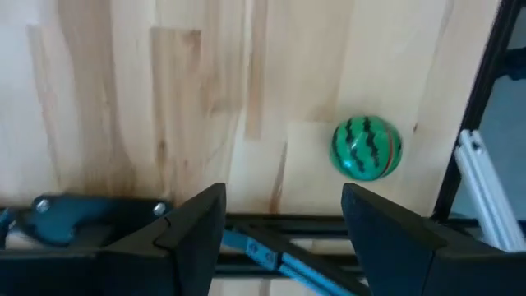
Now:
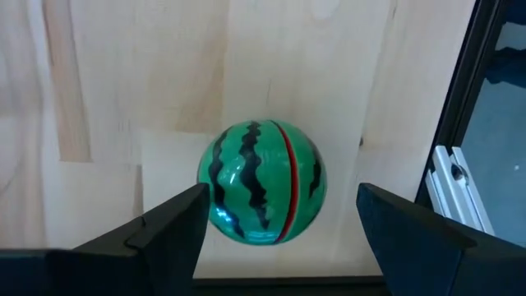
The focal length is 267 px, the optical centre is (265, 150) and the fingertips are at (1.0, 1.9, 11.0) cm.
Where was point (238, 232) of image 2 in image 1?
[361, 170]
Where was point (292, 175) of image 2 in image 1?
[390, 142]
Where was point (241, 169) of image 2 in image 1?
[366, 138]
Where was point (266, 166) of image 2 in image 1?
[377, 137]
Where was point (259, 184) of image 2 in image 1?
[375, 146]
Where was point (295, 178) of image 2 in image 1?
[391, 143]
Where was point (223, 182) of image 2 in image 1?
[356, 146]
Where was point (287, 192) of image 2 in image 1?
[388, 150]
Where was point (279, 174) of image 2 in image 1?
[384, 141]
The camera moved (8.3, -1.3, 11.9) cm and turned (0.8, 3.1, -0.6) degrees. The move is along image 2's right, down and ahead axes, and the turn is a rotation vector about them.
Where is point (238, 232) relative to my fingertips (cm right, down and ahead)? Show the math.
Same point in image 1: (361, 170)
Lens distortion: small
With the camera's turn undone = (361, 170) rotated by (-0.8, -3.1, 0.6) degrees = (345, 174)
Disparity in x = 345 - 238 = 107 px
Pixels from centre = 345 - 265 = 80 px
Depth = (focal length * move right - pixels from centre * move ahead) / disparity = (267 * 8.3 - 80 * 11.9) / 107 = (2216.1 - 952) / 107 = 1264.1 / 107 = 11.8 cm
Right of the camera = (x - centre x) * depth / focal length = (238 - 265) * 11.8 / 267 = -1.2 cm
Down from the camera = (y - centre y) * depth / focal length = (232 - 150) * 11.8 / 267 = 3.6 cm
Offset = (right, down, depth) - fingertips = (-1.2, 3.6, 11.8) - (1.0, 1.9, 11.0) = (-2.2, 1.7, 0.8) cm
Would the fingertips close on that exact spot? no
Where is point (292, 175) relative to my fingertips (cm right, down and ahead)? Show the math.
Same point in image 1: (390, 142)
Lens distortion: small
With the camera's turn undone = (390, 142) rotated by (-0.8, -3.1, 0.6) degrees = (373, 147)
Disparity in x = 373 - 292 = 81 px
Pixels from centre = 373 - 265 = 108 px
Depth = (focal length * move right - pixels from centre * move ahead) / disparity = (267 * 8.3 - 108 * 11.9) / 81 = (2216.1 - 1285.2) / 81 = 930.9 / 81 = 11.5 cm
Right of the camera = (x - centre x) * depth / focal length = (292 - 265) * 11.5 / 267 = 1.2 cm
Down from the camera = (y - centre y) * depth / focal length = (175 - 150) * 11.5 / 267 = 1.1 cm
Offset = (right, down, depth) - fingertips = (1.2, 1.1, 11.5) - (1.0, 1.9, 11.0) = (0.2, -0.8, 0.5) cm
Would the fingertips close on that exact spot? maybe
